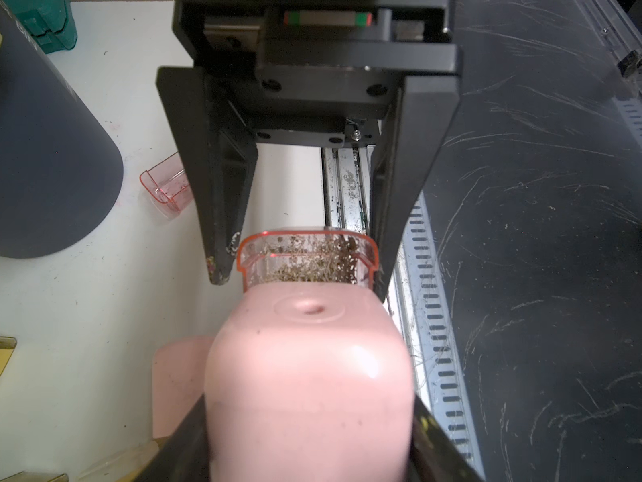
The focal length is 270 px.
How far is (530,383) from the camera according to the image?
29.1 centimetres

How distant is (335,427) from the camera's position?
64 millimetres

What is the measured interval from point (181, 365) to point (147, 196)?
9.18 inches

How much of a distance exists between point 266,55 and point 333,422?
4.24 inches

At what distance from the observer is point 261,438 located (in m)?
0.06

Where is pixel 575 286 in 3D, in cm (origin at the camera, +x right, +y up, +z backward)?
(30.2, -5.1, -33.2)

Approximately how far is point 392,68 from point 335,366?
0.09 m

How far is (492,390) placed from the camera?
0.938 feet

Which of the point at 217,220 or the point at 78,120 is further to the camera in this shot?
the point at 78,120

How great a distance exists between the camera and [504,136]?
41.2 centimetres

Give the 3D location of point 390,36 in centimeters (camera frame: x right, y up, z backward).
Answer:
(2.3, 6.5, -9.2)

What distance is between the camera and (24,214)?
0.25 meters

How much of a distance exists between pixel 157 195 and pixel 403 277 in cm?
33.1

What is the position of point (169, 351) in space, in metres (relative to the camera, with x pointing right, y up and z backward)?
(-0.123, -0.084, -0.214)

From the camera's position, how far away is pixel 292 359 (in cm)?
6.3

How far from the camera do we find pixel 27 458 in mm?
241

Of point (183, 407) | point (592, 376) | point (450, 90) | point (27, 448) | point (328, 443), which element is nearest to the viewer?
point (328, 443)

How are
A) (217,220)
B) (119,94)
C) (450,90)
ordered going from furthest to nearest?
1. (119,94)
2. (217,220)
3. (450,90)

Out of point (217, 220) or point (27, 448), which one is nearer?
point (217, 220)

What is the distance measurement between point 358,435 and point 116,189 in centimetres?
40.3

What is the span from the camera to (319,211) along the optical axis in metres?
0.35

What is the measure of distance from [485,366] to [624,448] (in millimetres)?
138

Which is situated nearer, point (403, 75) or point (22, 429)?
point (403, 75)
